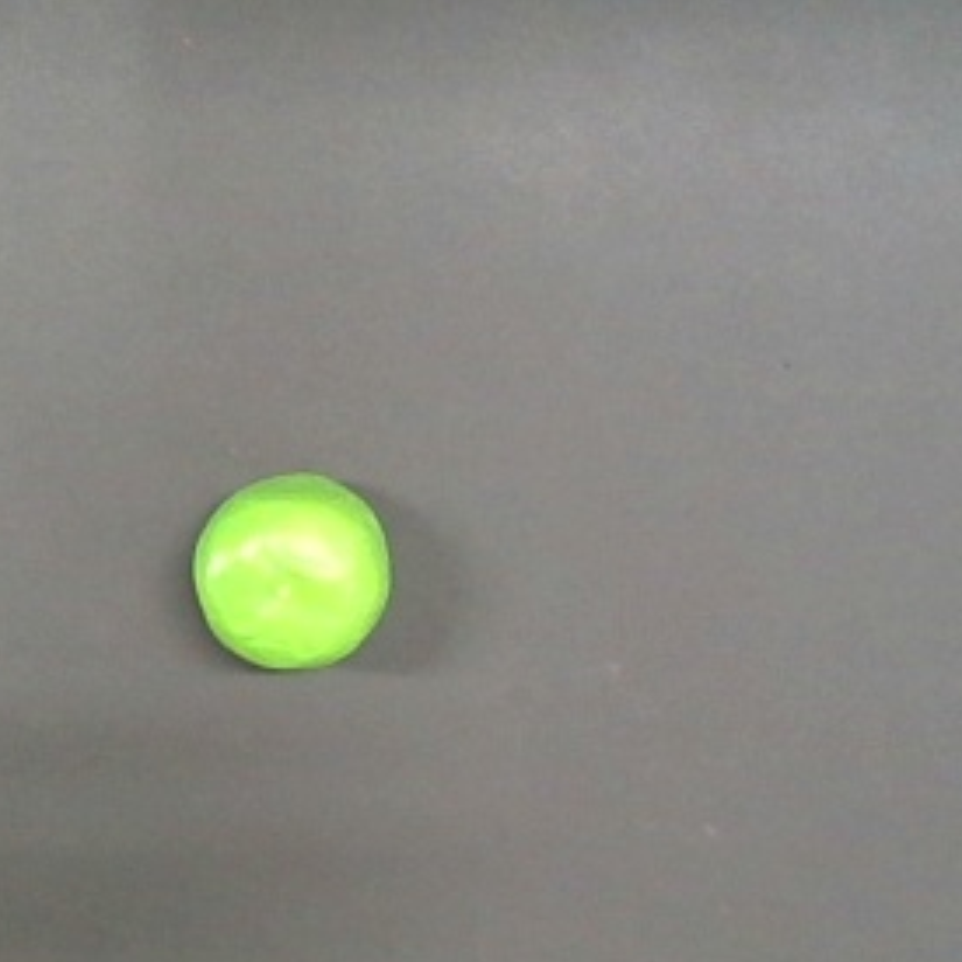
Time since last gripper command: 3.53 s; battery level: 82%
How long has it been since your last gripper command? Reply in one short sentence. It has been 3.53 s since my last gripper command.
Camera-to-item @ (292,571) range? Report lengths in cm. 51.1
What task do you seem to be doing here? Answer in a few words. Unclear; no action is visible
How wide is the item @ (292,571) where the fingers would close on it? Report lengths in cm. 7.8
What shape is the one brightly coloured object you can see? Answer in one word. Round
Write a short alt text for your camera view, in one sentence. A shiny, bright green round object sits alone on a plain grey surface.
